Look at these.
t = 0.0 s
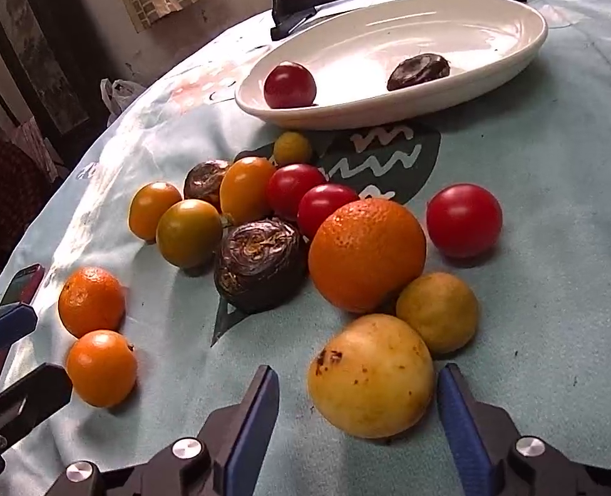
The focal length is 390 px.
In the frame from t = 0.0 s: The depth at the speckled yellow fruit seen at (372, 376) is 4 inches.
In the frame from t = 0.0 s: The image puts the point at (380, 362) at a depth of 4 inches.
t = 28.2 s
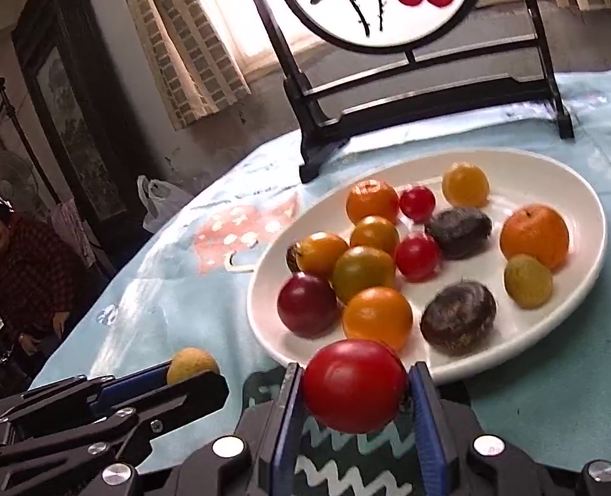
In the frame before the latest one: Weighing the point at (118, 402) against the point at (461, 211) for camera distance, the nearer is the point at (461, 211).
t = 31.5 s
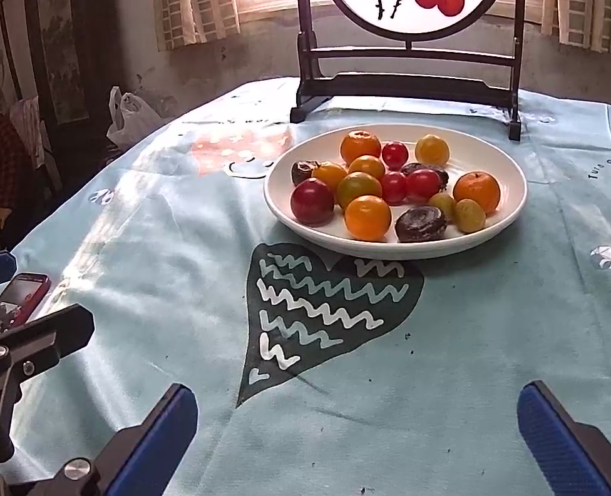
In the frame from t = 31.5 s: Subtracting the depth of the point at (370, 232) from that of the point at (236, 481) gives -5 inches.
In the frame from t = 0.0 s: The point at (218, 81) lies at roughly 18 inches from the camera.
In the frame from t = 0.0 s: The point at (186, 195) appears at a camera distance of 10 inches.
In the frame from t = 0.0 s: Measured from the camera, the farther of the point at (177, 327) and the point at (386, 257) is the point at (177, 327).
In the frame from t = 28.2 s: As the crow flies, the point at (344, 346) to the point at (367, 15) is 19 inches.
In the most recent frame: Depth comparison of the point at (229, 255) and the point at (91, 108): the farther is the point at (91, 108).
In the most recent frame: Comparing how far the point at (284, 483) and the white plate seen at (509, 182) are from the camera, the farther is the white plate seen at (509, 182).
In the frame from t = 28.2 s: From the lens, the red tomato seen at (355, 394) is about 4 inches away.
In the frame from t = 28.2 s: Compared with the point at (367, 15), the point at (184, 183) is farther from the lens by 48 inches.
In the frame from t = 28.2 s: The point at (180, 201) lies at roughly 51 inches from the camera.
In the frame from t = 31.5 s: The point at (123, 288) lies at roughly 13 inches from the camera.
